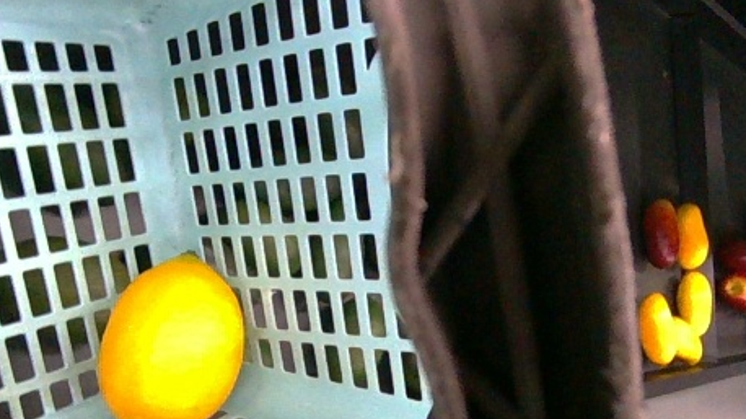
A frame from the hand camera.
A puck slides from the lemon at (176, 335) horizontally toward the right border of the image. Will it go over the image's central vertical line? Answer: yes
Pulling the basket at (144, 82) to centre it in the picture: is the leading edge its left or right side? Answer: right
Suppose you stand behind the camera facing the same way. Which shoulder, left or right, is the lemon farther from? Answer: right
